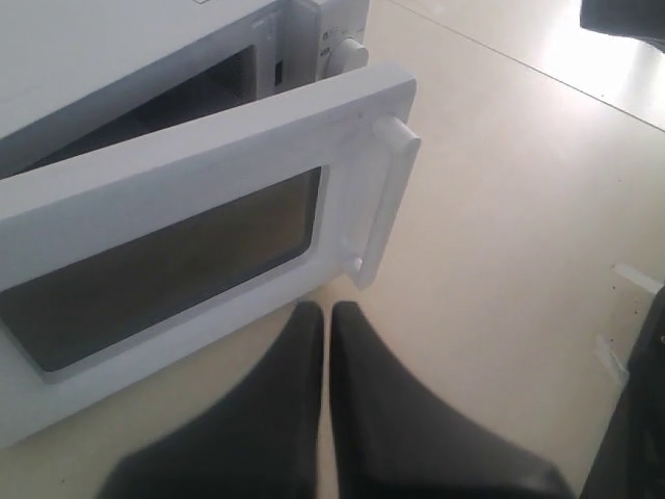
i need the depth for the surface at (615, 288)
A. 569 mm
B. 291 mm
=> A
dist the surface at (615, 288) to the surface at (521, 215)?
A. 79 mm
B. 129 mm
=> B
Compare the surface at (595, 480) with the surface at (521, 215): which one is closer to the camera?
A. the surface at (595, 480)
B. the surface at (521, 215)
=> A
Work out how far the surface at (128, 428) is from the camera's viewpoint.
A. 436 mm
B. 675 mm
=> A
what is distance of the surface at (240, 86) to the camera
A. 443 mm
B. 772 mm
=> A
